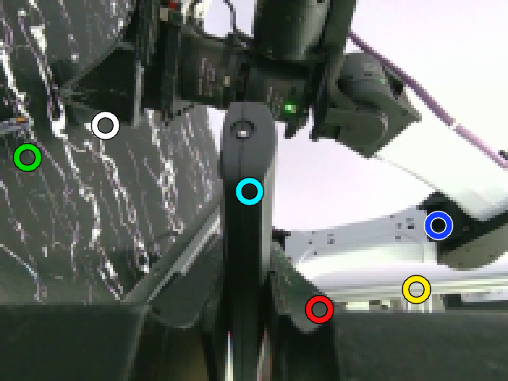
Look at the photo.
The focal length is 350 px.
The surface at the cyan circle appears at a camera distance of 8.2 centimetres.
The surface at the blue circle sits 43.4 centimetres from the camera.
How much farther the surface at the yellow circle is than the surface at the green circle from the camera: 55.5 centimetres.
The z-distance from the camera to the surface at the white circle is 37.3 centimetres.
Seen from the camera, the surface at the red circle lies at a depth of 7.7 centimetres.
